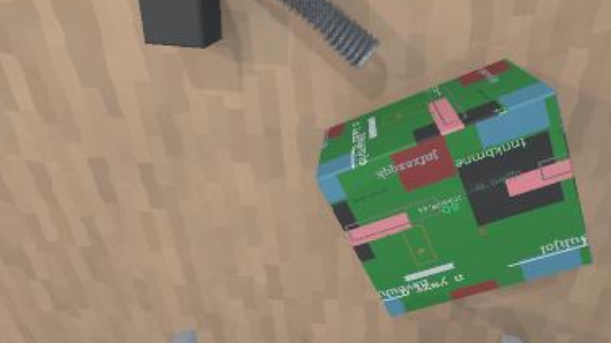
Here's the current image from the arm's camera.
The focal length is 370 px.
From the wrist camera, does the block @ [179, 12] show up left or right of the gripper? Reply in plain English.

To reach the block @ [179, 12], the hand has to go left.

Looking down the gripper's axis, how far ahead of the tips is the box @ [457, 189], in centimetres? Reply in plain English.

The forward offset of the box @ [457, 189] from the gripper's fingertips along the gripper's pointing direction is 3.0 centimetres.

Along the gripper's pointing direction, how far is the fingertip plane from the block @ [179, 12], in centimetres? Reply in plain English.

The fingertips would come level with the block @ [179, 12] after a forward move of 5.3 centimetres.

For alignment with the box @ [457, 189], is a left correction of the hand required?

no

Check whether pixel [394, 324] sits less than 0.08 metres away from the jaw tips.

no

